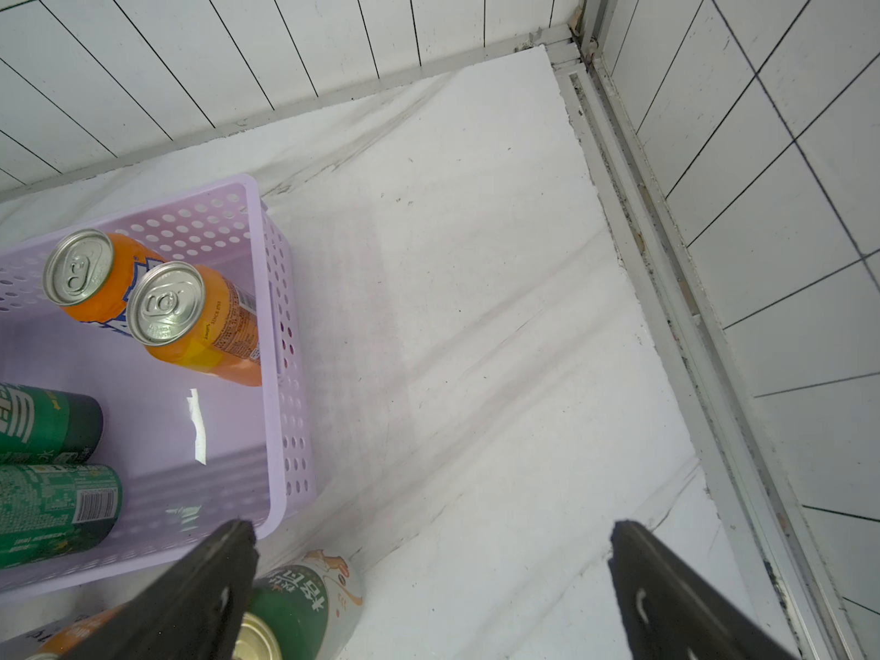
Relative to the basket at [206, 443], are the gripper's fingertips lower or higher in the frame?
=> lower
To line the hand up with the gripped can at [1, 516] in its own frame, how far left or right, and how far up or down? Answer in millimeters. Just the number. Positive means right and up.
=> [-278, -117]
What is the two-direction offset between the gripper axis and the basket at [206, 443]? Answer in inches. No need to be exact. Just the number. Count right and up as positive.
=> [-8, -6]
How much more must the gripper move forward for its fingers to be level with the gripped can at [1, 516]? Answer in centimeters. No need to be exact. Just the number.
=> 10
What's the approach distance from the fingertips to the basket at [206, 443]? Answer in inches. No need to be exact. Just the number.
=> 7
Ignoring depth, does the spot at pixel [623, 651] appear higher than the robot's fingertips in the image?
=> no
